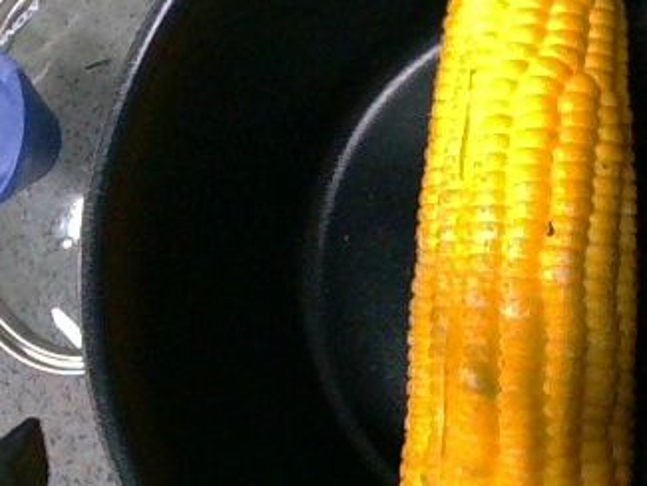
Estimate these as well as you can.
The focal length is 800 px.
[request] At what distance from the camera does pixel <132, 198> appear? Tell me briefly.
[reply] Looks like 19.2 centimetres.
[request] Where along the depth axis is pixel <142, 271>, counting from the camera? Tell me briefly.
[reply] 19.7 centimetres from the camera.
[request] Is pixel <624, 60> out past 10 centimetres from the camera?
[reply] Yes
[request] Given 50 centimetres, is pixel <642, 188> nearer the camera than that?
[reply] Yes
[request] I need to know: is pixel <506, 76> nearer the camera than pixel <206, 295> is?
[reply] Yes
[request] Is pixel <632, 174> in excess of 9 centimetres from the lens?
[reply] Yes
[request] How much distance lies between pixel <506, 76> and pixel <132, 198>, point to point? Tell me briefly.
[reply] Close to 9.1 centimetres.
